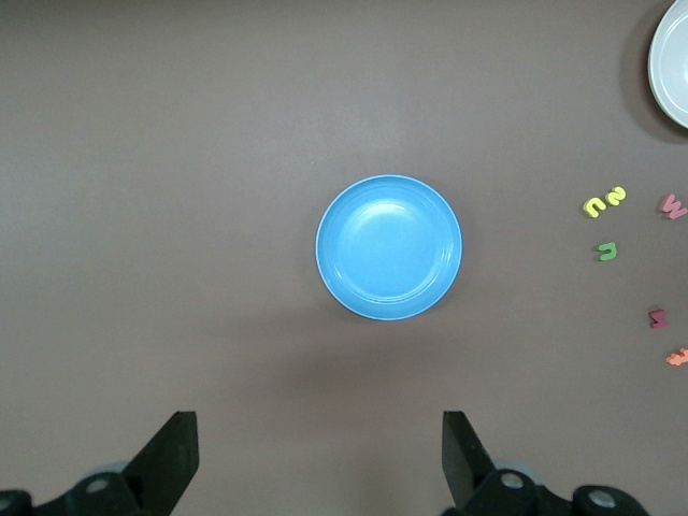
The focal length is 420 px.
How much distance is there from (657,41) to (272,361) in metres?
0.67

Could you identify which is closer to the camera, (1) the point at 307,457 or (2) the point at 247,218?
(2) the point at 247,218

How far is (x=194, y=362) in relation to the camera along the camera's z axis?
1.991 feet

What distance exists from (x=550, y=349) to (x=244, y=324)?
0.45m

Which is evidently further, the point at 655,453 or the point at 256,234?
the point at 655,453

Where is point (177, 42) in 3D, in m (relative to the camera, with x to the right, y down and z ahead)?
(-0.226, -0.294, 0.551)

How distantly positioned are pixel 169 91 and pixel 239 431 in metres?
0.49

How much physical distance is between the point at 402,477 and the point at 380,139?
0.50m

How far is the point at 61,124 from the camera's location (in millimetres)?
563

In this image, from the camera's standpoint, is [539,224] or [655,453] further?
[655,453]

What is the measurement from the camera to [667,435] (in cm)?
62.6

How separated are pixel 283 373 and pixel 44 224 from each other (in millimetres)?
397

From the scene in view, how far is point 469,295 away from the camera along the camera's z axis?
59.7 centimetres

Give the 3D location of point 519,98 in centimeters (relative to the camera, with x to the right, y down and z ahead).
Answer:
(23.5, -22.4, 56.3)

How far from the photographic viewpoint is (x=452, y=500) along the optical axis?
2.090ft

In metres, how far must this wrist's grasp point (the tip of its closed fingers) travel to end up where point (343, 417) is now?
0.48

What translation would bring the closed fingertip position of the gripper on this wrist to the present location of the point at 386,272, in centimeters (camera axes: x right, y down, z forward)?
(6.5, -4.9, 42.0)

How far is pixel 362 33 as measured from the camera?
1.810ft

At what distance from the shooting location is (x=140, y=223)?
1.907 ft

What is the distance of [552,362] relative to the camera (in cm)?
61.0

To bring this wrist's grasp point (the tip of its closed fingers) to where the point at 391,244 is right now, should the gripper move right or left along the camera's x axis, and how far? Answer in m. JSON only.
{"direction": "right", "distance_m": 0.072}

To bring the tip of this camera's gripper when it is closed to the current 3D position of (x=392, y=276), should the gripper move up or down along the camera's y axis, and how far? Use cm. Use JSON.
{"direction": "up", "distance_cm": 4.3}

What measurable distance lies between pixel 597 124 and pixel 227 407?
2.174 feet

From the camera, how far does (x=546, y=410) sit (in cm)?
61.9

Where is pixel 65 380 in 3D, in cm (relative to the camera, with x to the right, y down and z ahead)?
(-41.6, 17.3, 60.9)
